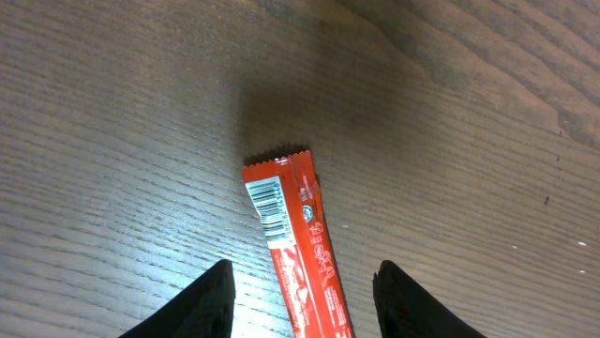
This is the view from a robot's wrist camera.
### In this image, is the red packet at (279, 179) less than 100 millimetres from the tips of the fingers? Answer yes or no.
yes

